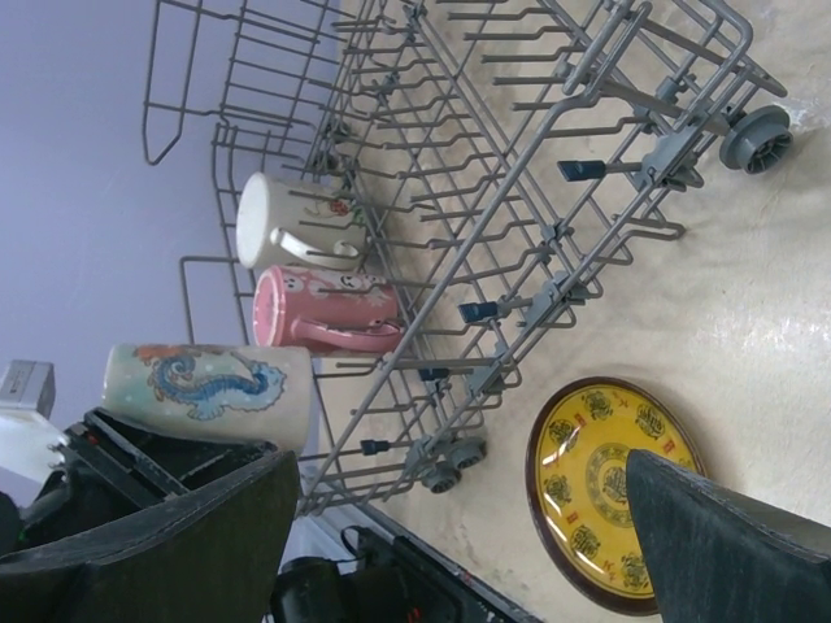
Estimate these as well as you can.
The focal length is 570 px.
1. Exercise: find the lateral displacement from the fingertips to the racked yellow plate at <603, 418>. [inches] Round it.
right 4 inches
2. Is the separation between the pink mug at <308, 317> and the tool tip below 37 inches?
yep
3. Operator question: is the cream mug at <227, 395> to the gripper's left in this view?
yep
